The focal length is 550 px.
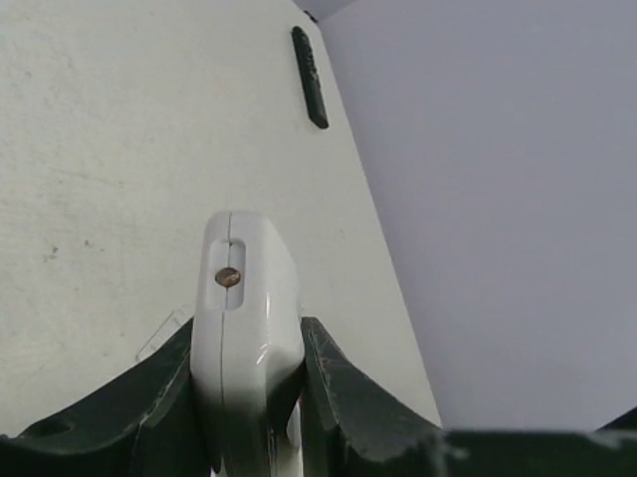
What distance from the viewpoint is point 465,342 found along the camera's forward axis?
81.5 centimetres

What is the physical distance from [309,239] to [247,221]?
46.4 centimetres

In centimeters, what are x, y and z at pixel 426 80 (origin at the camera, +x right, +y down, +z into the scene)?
(16.7, -24.6, 87.9)

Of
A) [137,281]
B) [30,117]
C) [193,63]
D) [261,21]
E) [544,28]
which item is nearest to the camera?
[30,117]

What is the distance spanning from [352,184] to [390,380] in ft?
0.920

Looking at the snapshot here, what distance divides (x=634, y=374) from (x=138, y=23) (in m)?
0.715

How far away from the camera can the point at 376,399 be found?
0.287 ft

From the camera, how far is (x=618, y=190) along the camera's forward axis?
0.758 m

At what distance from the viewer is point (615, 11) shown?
782 millimetres

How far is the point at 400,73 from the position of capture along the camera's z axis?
897mm

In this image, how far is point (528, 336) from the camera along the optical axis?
2.567ft

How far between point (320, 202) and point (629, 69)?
46.5 cm

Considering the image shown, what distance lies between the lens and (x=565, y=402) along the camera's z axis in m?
0.757

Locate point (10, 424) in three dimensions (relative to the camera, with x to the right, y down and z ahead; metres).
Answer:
(-0.131, 0.079, 0.219)

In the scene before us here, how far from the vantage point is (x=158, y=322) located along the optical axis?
1.070 ft

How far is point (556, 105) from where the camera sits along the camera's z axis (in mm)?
800

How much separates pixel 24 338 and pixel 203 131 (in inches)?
10.07

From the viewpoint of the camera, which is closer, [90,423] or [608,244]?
[90,423]

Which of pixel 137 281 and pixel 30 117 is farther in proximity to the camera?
pixel 137 281

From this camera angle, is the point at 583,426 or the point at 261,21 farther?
the point at 583,426

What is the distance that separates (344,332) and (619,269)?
0.407m

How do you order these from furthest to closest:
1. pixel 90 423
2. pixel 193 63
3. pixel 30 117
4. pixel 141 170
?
pixel 193 63 > pixel 141 170 > pixel 30 117 > pixel 90 423

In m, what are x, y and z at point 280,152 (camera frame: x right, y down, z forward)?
(-0.042, -0.091, 0.592)
